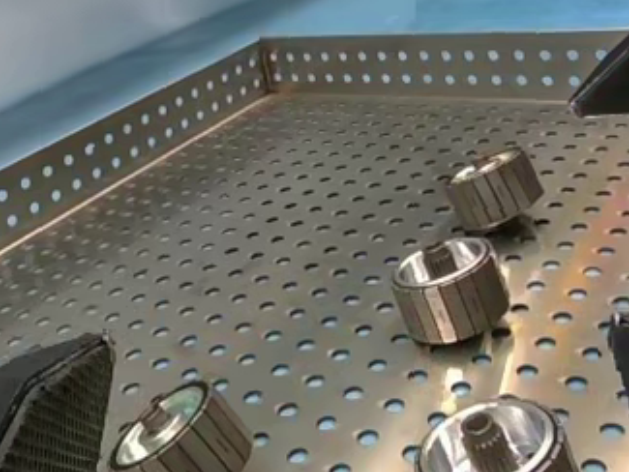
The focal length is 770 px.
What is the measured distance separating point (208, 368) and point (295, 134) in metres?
0.222

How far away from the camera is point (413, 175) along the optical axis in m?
0.399

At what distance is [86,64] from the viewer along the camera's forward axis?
71.0 cm

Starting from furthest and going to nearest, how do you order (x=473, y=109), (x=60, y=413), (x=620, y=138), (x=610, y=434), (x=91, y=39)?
(x=91, y=39), (x=473, y=109), (x=620, y=138), (x=610, y=434), (x=60, y=413)

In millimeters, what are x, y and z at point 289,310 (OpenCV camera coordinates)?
(-10, 31, 314)

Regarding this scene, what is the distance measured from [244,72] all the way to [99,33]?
9.79 inches

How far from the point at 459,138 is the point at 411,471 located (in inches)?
9.42

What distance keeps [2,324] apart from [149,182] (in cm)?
14.1

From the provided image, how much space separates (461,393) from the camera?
253 mm

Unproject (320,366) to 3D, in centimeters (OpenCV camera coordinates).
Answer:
(0.2, 4.8, 27.8)

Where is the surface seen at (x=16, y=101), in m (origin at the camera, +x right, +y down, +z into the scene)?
(-0.257, -0.116, 0.654)

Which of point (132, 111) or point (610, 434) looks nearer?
point (610, 434)

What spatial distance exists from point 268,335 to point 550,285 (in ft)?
0.361

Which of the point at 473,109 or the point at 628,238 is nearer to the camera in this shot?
the point at 628,238

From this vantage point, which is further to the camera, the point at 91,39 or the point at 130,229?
the point at 91,39

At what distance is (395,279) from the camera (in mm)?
272

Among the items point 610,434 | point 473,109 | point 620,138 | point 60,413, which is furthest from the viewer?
point 473,109

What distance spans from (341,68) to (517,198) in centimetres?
23.5

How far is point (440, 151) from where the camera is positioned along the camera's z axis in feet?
1.370

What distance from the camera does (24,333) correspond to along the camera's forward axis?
33.7cm

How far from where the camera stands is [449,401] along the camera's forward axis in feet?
0.818

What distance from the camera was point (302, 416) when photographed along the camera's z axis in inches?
10.13

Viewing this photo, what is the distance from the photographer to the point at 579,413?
234 mm
